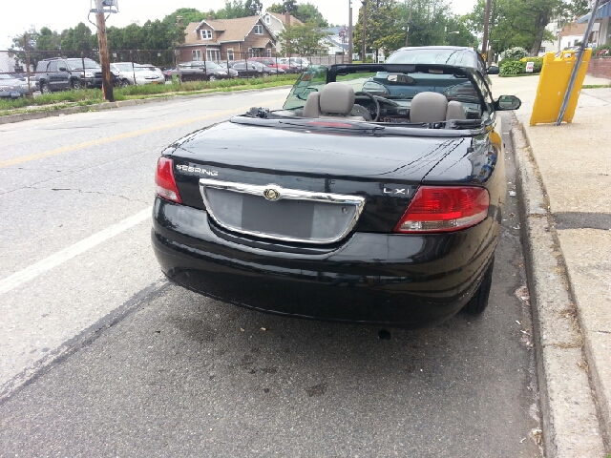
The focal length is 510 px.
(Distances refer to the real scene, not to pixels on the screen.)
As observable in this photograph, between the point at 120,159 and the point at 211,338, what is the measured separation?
5.39 metres

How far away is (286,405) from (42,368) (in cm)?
131

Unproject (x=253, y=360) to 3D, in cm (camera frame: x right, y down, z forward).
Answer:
(-28, 70, 273)

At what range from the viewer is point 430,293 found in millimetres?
2252

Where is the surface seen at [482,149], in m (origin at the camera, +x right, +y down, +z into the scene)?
(0.91, -0.41, 2.64)

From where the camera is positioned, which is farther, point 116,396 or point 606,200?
point 606,200

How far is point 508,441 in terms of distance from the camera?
2.17 meters

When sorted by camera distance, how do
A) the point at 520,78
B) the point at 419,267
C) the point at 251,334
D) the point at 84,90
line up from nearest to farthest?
1. the point at 419,267
2. the point at 251,334
3. the point at 84,90
4. the point at 520,78

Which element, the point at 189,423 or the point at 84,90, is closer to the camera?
the point at 189,423

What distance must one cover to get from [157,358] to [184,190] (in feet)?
3.03

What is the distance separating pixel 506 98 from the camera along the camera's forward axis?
4109mm

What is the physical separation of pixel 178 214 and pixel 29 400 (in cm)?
112

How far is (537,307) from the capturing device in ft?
10.2

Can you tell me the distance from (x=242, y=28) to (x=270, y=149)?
70.5 meters

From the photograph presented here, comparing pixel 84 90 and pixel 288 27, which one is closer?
pixel 84 90

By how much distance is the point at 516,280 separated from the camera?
3730mm

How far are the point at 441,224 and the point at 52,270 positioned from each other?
295 centimetres

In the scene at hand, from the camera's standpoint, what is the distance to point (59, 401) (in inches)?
94.9

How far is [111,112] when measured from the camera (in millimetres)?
16031

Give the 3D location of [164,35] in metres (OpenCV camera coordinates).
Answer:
(-15.74, -21.60, 57.03)

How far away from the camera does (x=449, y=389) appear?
8.21ft

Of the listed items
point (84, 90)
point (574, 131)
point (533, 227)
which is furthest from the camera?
point (84, 90)

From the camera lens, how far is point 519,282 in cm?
369
